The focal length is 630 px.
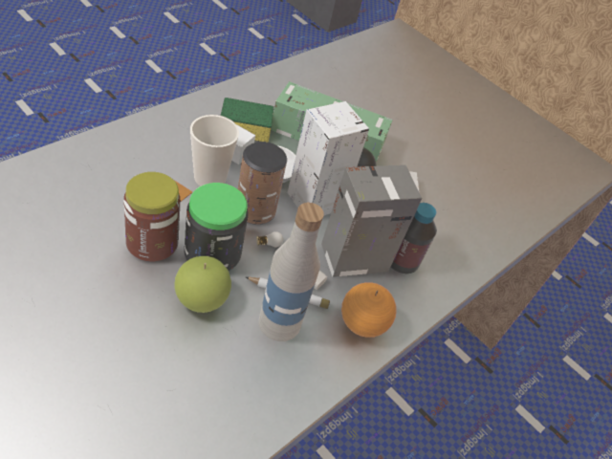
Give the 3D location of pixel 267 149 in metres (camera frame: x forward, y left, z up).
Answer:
(0.927, 0.057, 0.118)

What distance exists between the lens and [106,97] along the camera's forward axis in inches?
85.23

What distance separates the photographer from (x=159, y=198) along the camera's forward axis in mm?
832

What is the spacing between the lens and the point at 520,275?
5.143 feet

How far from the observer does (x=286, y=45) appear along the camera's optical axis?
2581mm

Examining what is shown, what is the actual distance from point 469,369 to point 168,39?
1.67m

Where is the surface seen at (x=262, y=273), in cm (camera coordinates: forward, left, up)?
(92.9, 6.5, -6.5)

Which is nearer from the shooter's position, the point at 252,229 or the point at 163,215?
the point at 163,215

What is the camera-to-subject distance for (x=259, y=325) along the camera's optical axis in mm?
865

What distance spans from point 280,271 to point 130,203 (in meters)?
0.23

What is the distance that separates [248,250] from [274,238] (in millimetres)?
45

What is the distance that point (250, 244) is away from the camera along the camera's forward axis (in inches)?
37.83

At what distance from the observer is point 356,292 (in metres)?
0.86

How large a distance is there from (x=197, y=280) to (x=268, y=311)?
0.331 ft

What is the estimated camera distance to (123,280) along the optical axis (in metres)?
0.88

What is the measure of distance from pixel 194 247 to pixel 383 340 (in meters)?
0.30

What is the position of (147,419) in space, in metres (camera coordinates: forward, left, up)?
(0.753, 0.191, -0.229)

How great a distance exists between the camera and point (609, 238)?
2.16 metres

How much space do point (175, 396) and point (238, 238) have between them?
0.742 feet
